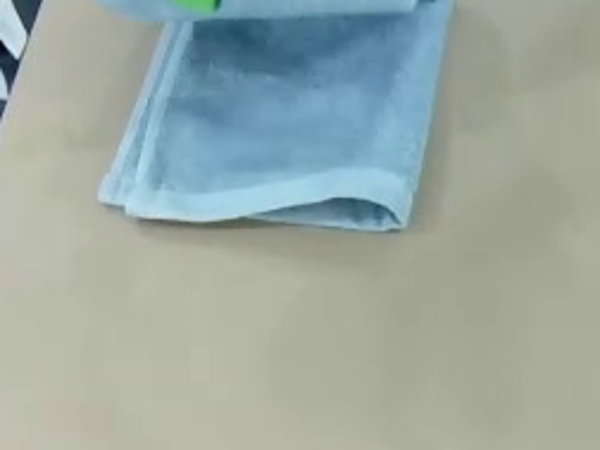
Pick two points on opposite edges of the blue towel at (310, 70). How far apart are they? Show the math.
Real size: about 17.4 cm
Opposite edges: (149, 76), (439, 67)
Size in pixels = sqrt((439 - 149)^2 + (76 - 67)^2) = 290 px
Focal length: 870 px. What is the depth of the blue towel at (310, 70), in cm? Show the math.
Distance from the camera = focal length * real size / size in pixels = 870 * 17.4 / 290 = 52.2 cm
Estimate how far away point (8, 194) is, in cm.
46.7
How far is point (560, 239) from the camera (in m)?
0.43
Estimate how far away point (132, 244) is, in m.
0.45
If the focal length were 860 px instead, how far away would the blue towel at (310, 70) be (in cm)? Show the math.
Distance from the camera = focal length * real size / size in pixels = 860 * 17.4 / 290 = 51.6 cm
